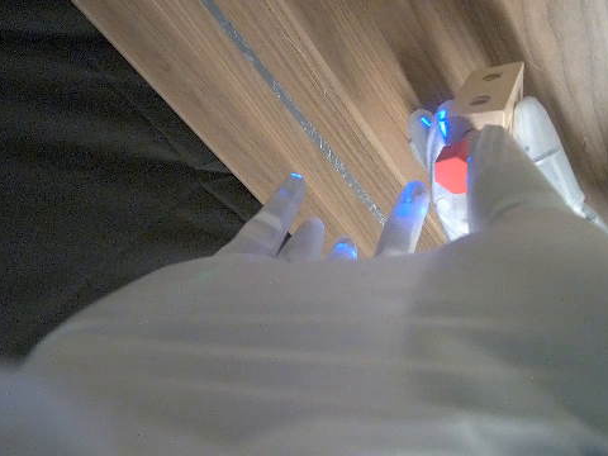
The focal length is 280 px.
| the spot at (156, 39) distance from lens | 477 mm |
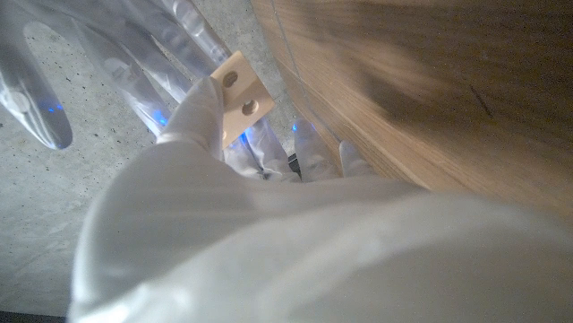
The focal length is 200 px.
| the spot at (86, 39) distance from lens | 143 mm |
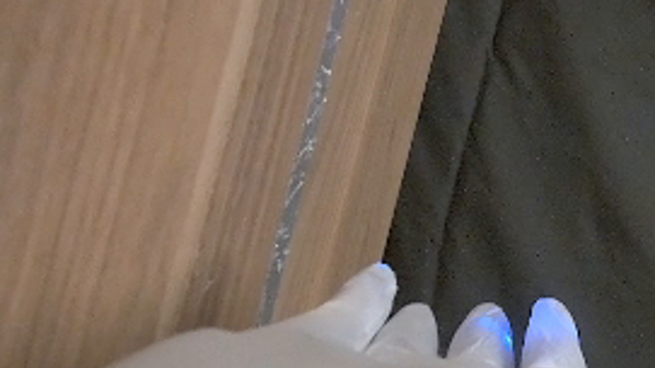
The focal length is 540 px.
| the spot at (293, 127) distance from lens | 268 mm |
